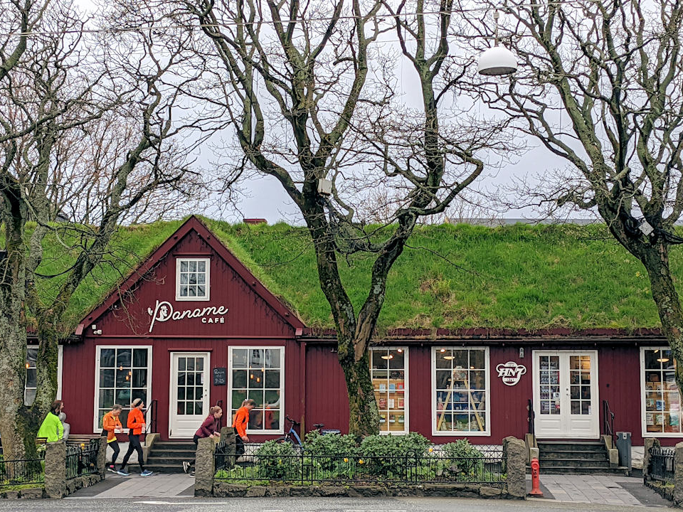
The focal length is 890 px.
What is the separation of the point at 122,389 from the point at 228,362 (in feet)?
9.31

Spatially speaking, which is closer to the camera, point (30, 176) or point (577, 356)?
point (30, 176)

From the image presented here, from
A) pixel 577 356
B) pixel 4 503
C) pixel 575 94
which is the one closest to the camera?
pixel 4 503

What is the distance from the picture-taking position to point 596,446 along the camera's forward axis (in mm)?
21899

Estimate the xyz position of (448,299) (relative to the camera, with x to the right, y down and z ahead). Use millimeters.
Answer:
(2798, 1144, 23462)

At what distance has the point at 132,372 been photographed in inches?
914

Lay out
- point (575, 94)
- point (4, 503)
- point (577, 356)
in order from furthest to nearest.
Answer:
point (577, 356) > point (575, 94) > point (4, 503)

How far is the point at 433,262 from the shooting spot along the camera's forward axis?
2483 centimetres

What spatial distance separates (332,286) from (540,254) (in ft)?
27.5

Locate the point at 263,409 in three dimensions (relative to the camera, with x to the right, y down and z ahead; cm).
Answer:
(-201, 396, 2304)

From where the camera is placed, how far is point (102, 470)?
753 inches

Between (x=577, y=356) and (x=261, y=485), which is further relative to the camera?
(x=577, y=356)

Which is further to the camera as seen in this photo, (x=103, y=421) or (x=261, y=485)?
(x=103, y=421)

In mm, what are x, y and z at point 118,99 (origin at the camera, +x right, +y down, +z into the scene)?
(-4629, -3256, 18460)

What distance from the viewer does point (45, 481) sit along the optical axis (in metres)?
16.5

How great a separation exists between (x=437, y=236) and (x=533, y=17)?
29.6 feet

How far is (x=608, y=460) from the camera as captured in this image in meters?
21.5

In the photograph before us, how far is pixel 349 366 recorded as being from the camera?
18.6 meters

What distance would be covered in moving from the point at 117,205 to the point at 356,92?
5.86 m

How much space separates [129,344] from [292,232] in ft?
17.3

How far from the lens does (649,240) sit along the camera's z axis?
740 inches

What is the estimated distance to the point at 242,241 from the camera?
1043 inches

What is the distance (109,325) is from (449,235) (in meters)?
9.91
